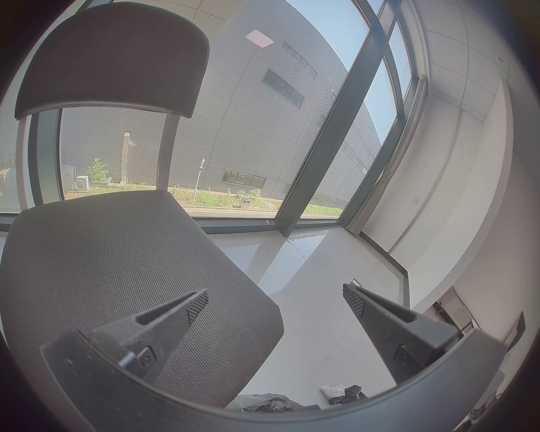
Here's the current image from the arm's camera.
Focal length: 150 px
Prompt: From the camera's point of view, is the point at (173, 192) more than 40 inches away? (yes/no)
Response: no

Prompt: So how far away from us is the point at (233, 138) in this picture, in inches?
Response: 26.9 inches

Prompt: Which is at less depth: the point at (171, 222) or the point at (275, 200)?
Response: the point at (171, 222)

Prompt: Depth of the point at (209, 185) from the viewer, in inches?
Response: 30.5 inches

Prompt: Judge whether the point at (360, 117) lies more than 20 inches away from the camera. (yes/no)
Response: yes

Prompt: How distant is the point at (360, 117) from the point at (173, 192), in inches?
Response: 65.9 inches

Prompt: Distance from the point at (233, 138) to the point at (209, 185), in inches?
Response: 11.3 inches

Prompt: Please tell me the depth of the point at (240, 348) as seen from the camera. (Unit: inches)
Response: 4.4 inches

